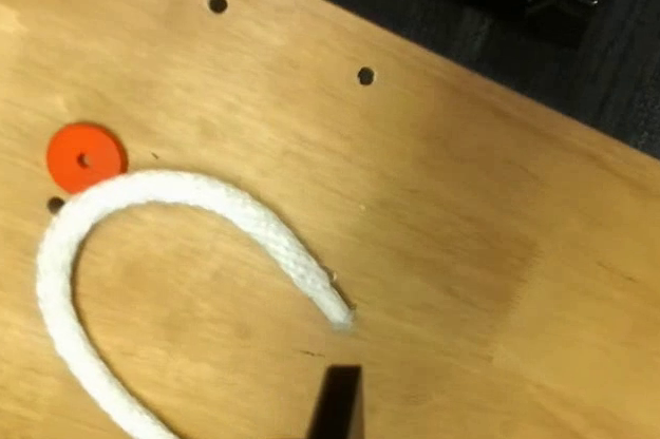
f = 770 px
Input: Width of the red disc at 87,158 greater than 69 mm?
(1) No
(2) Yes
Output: (1)
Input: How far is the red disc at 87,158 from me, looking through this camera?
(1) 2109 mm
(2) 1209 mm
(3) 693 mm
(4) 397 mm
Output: (4)
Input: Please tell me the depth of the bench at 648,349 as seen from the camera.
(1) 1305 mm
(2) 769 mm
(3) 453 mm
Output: (3)
